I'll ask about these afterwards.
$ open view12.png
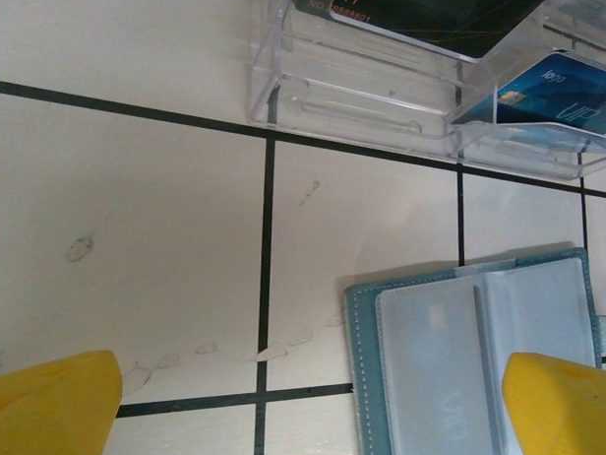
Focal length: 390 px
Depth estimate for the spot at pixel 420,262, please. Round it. 7 in.
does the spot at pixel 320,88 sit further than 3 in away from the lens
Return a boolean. True
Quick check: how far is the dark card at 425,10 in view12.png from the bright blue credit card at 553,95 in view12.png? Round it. 3 in.
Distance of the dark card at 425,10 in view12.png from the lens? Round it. 5 in.
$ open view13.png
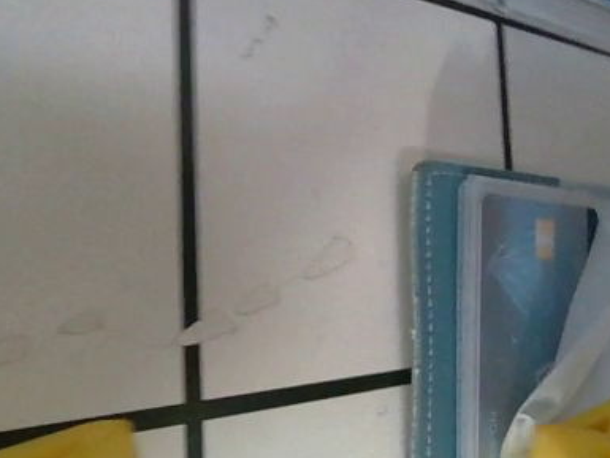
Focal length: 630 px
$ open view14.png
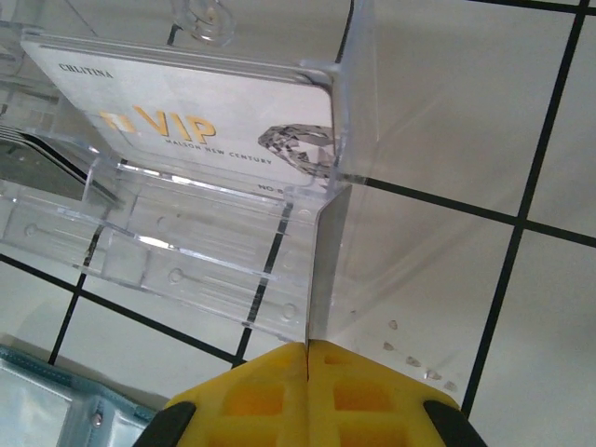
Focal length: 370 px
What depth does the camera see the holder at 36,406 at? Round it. 7 in.
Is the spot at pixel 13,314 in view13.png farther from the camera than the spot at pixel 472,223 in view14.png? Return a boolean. False
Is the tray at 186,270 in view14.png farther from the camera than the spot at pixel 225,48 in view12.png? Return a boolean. True
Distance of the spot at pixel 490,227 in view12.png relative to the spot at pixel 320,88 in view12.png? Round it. 4 in.
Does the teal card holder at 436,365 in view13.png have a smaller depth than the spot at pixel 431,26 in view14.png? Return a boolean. True
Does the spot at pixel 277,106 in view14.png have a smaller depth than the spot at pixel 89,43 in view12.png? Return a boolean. True
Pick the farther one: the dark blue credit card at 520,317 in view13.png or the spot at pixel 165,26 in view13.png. The dark blue credit card at 520,317 in view13.png.
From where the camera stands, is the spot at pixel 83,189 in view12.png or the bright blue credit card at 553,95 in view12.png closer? The spot at pixel 83,189 in view12.png.
